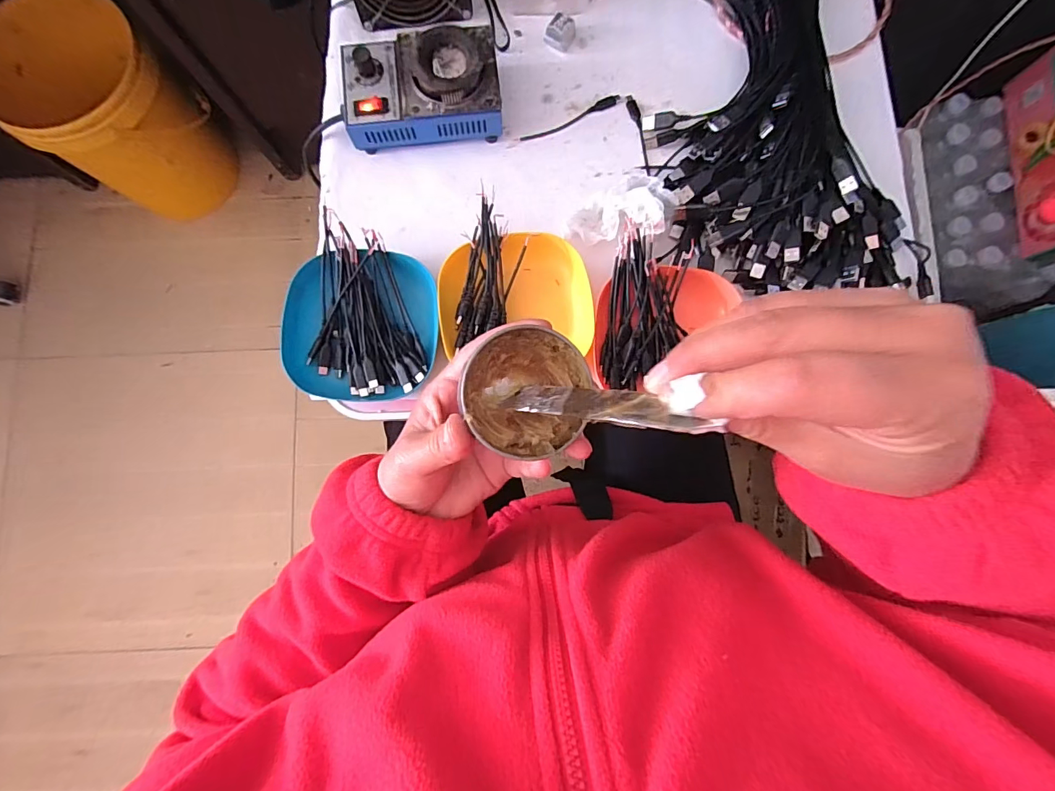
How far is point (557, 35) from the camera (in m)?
0.464
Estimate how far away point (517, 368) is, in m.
0.209
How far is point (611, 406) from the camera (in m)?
0.190
